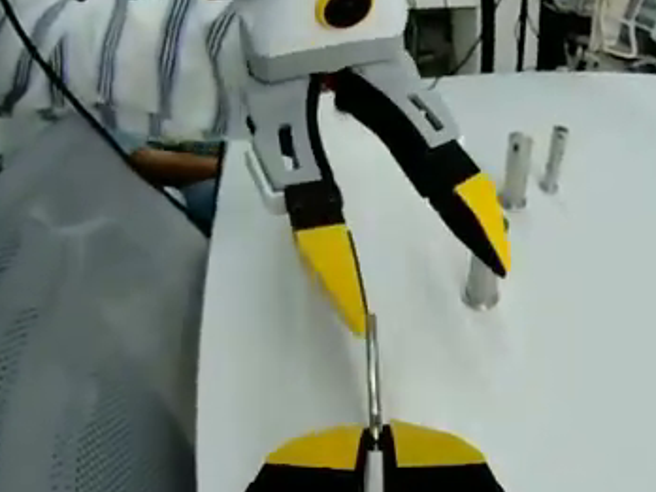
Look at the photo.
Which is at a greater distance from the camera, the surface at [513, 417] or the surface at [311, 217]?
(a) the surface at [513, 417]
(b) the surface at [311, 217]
(a)

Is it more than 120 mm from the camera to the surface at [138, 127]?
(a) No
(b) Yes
(b)

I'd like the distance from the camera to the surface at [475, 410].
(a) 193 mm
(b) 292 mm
(a)

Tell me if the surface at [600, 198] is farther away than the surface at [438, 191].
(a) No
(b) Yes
(b)

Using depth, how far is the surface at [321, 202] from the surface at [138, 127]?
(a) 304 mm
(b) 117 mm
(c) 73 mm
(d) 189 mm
(d)

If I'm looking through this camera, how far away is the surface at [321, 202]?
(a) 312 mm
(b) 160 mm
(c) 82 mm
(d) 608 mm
(b)

